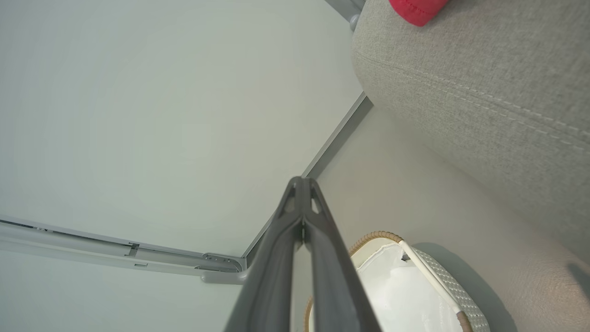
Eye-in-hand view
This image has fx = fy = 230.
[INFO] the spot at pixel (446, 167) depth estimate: 20in
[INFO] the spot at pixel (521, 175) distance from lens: 6in
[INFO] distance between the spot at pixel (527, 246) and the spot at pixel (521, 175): 12in
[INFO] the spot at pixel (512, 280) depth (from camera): 14in
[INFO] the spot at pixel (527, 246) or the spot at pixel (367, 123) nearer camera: The spot at pixel (527, 246)
